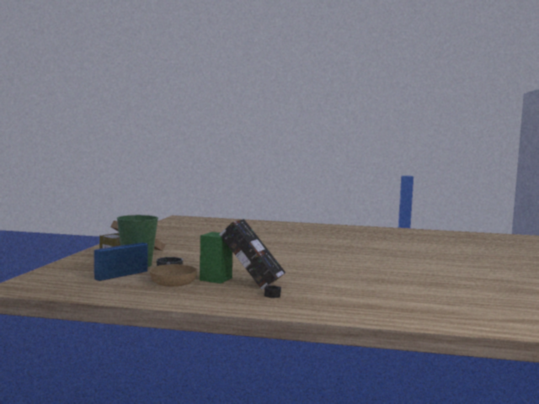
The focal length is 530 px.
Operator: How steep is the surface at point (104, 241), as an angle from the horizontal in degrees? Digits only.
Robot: 89
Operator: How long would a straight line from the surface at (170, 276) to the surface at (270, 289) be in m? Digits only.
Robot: 0.169
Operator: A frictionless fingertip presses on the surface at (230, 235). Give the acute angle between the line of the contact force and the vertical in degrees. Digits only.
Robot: 90
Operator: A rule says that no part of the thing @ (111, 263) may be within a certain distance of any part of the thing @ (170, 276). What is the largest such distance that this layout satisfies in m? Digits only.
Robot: 0.045
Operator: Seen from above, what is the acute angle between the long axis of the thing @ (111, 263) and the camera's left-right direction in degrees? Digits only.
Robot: 49
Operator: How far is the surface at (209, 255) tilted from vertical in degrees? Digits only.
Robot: 0
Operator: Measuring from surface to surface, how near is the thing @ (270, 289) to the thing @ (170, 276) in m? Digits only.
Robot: 0.128
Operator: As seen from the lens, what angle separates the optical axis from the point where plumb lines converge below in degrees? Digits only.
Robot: 83
